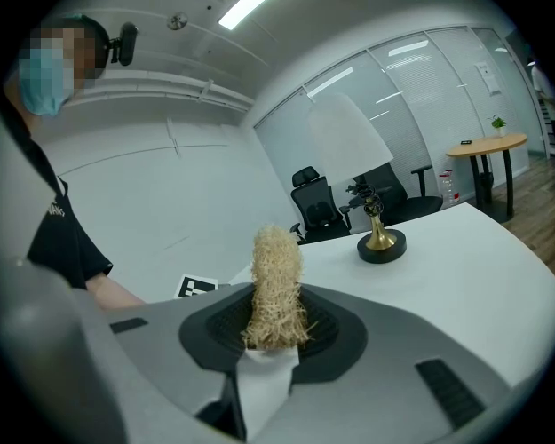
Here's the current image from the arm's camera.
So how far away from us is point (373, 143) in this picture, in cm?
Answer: 19.3 cm
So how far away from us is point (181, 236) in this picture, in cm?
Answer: 118.6 cm
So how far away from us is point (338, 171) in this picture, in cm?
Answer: 24.5 cm
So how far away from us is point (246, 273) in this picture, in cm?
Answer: 58.7 cm
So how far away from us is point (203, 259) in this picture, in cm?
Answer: 128.6 cm
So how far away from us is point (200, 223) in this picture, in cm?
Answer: 136.4 cm
